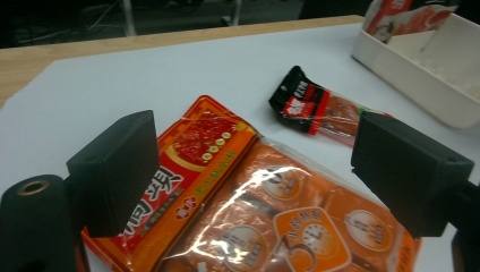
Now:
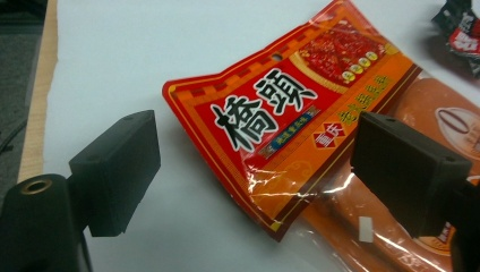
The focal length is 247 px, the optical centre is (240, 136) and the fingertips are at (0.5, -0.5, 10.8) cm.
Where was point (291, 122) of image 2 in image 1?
[162, 204]
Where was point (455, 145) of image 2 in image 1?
[271, 193]
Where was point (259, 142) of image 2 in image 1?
[138, 225]
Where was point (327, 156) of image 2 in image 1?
[182, 225]
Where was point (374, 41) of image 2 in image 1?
[230, 121]
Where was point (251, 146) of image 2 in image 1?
[132, 230]
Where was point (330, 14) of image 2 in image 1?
[196, 108]
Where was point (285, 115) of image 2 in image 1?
[158, 199]
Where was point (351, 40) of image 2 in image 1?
[213, 125]
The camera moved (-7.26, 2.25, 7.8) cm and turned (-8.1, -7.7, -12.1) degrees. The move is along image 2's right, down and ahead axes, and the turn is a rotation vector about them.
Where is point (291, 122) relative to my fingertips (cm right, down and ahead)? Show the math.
Match in image 1: (162, 204)
Lens distortion: small
Without the rotation = (162, 204) rotated by (8.1, 7.7, 12.1) degrees = (190, 153)
Disparity in x = 190 − 291 = -101 px
Pixels from centre = 190 − 240 = -50 px
Depth = (focal length × move right − pixels from centre × move ahead) / disparity = (247 × (-7.26) − (-50) × 7.8) / (-101) = (-1793.22 − (-390)) / (-101) = -1403.22 / (-101) = 13.9 cm
Right of the camera = (x − centre x) × depth / focal length = (291 − 240) × 13.9 / 247 = 2.9 cm
Down from the camera = (y − centre y) × depth / focal length = (122 − 136) × 13.9 / 247 = -0.8 cm
Offset = (right, down, depth) − fingertips = (2.9, -0.8, 13.9) − (0.5, -0.5, 10.8) = (2.4, -0.3, 3.1) cm
Is that point where the fingertips would close? no
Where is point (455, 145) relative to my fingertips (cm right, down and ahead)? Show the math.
Match in image 1: (271, 193)
Lens distortion: small
Without the rotation = (271, 193) rotated by (8.1, 7.7, 12.1) degrees = (295, 167)
Disparity in x = 295 − 455 = -160 px
Pixels from centre = 295 − 240 = 55 px
Depth = (focal length × move right − pixels from centre × move ahead) / disparity = (247 × (-7.26) − 55 × 7.8) / (-160) = (-1793.22 − 429) / (-160) = -2222.22 / (-160) = 13.9 cm
Right of the camera ≈ 12.3 cm
Down from the camera ≈ 0.5 cm
Offset = (right, down, depth) − fingertips = (12.3, 0.5, 13.9) − (0.5, -0.5, 10.8) = (11.8, 1.0, 3.1) cm
Is that point where the fingertips would close? no
